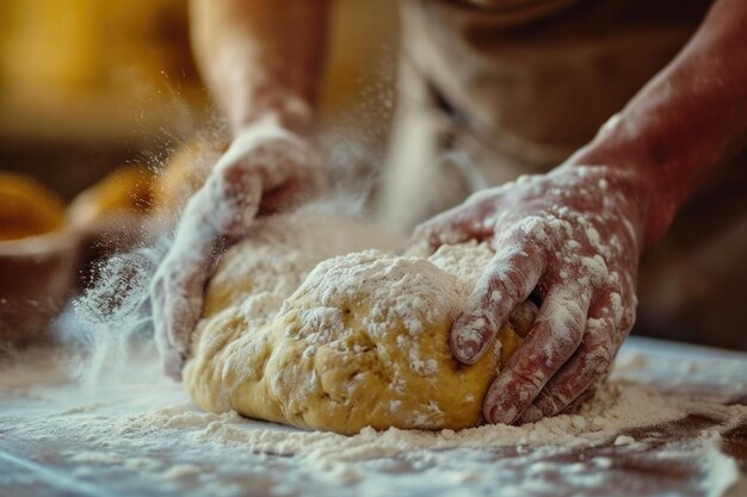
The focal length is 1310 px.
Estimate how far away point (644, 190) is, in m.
0.993
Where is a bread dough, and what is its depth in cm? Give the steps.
Location: (339, 331)
Endpoints: (201, 322), (516, 346)
Size in the image = sqrt((516 - 201)^2 + (346 - 322)^2) = 316 px
Actual size ≈ 21.0 cm
Distance from the camera = focal length * actual size / size in the image = 1310 * 21.0 / 316 = 87.1 cm
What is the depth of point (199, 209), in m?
0.996
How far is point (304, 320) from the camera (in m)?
0.874
